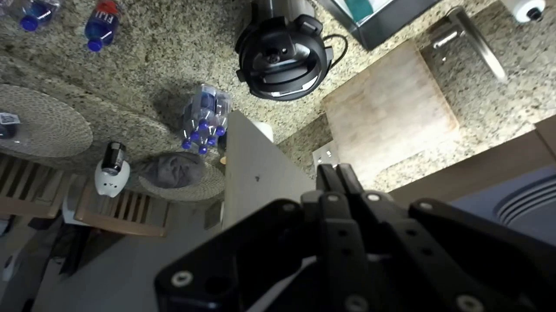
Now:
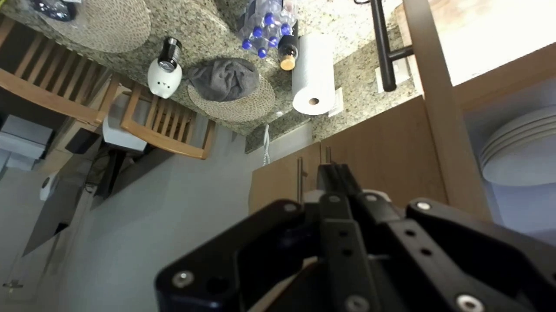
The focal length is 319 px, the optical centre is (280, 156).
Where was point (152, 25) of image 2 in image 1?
[94, 134]
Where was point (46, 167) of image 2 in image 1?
[9, 244]
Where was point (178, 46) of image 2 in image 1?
[122, 148]
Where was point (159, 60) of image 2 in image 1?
[102, 166]
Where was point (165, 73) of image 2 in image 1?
[110, 176]
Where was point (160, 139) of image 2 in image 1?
[117, 224]
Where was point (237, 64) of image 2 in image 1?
[182, 158]
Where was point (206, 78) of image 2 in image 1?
[153, 172]
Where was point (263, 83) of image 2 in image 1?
[211, 169]
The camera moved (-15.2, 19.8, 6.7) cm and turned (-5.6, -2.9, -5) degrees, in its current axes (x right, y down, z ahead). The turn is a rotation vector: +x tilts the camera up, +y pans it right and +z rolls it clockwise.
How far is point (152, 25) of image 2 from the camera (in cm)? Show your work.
Same point in image 1: (94, 134)
Lens distortion: small
With the camera's turn undone = (94, 134) rotated by (5.6, 2.9, 5) degrees = (117, 88)
Disparity in y = 88 − 25 = 63 px
Pixels from centre = 88 − 156 = -68 px
Depth = (focal length × move down − pixels from centre × move ahead) / disparity = (319 × 19.8 − (-68) × 6.7) / 63 = (6316.2 − (-455.6)) / 63 = 6771.8 / 63 = 107.5 cm
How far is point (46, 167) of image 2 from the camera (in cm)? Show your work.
Same point in image 1: (9, 244)
Lens distortion: small
With the camera's turn undone = (9, 244) rotated by (5.6, 2.9, 5) degrees = (35, 187)
Disparity in y = 187 − 167 = 20 px
Pixels from centre = 187 − 156 = 31 px
Depth = (focal length × move down − pixels from centre × move ahead) / disparity = (319 × 19.8 − 31 × 6.7) / 20 = (6316.2 − 207.7) / 20 = 6108.5 / 20 = 305.4 cm
